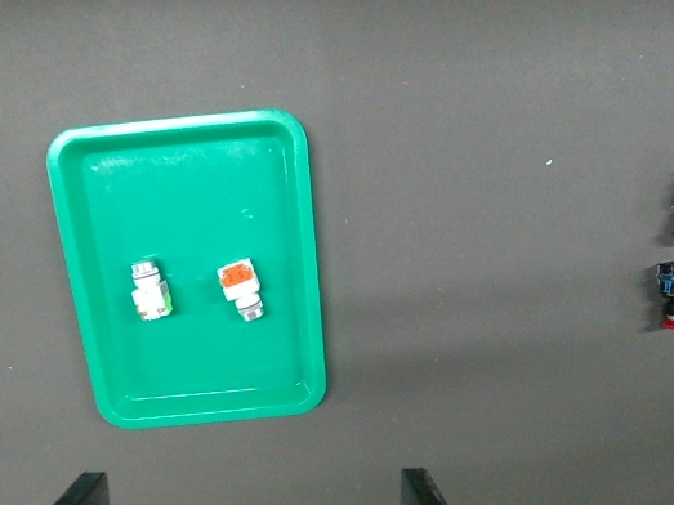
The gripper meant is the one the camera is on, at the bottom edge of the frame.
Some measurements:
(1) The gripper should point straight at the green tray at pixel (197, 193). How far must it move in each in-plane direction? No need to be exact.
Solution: Left by 0.09 m / up by 0.16 m.
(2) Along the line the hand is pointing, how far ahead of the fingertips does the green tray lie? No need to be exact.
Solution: 0.39 m.
